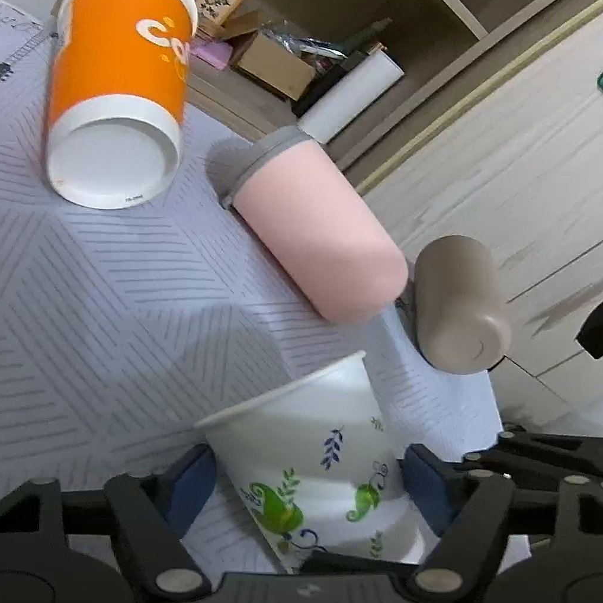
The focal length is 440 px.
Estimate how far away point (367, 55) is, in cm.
55.1
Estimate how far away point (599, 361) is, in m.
1.03
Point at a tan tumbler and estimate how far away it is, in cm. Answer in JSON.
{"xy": [463, 327], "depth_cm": 30.7}
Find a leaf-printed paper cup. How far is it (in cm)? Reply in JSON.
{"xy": [308, 453], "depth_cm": 13.2}
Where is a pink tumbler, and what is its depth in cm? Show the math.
Position in the image: (295, 199)
Opposite edges: (248, 149), (387, 305)
Size in the image = sqrt((387 - 248)**2 + (305 - 149)**2) = 209 px
Physical size ~ 11.6 cm
Depth = focal length * physical size / size in the image = 440 * 11.6 / 209 = 24.4 cm
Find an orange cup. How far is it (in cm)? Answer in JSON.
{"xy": [121, 68], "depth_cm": 14.5}
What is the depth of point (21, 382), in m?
0.13
